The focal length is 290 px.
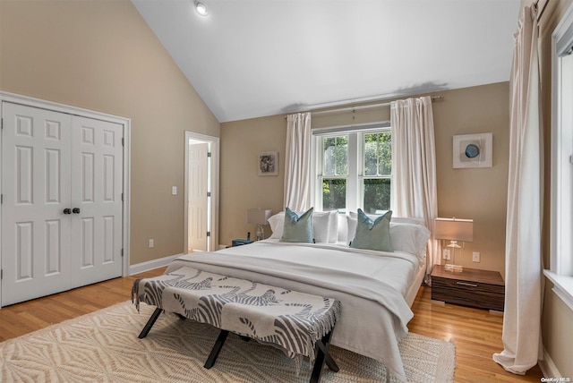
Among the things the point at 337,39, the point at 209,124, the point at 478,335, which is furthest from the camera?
the point at 209,124

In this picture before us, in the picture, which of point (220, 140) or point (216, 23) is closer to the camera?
point (216, 23)

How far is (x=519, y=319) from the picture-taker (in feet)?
6.17

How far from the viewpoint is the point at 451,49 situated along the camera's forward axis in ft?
10.5

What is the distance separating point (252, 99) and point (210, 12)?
54.2 inches

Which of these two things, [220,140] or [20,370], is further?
[220,140]

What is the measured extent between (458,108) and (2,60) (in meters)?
4.84

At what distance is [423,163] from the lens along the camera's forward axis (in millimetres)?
3582

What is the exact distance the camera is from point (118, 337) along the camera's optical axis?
7.43ft

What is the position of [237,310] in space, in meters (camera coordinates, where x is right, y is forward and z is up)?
(-0.29, 1.77, -0.72)

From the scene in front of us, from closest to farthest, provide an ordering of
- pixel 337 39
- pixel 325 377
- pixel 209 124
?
pixel 325 377 → pixel 337 39 → pixel 209 124

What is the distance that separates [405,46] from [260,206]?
10.1 ft

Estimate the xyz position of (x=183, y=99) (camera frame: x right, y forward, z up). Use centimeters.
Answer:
(-164, 469, 147)

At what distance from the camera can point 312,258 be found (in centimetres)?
275

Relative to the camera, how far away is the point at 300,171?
4453mm

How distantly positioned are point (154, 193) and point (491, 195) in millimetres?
4374

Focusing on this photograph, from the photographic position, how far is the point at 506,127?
3252 mm

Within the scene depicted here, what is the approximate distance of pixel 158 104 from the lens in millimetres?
4309

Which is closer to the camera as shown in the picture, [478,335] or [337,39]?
[478,335]

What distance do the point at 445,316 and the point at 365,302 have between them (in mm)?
1457

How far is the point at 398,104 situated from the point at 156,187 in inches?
140

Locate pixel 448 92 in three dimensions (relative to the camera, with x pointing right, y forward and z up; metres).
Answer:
(1.96, 3.54, 1.19)

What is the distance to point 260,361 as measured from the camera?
199cm
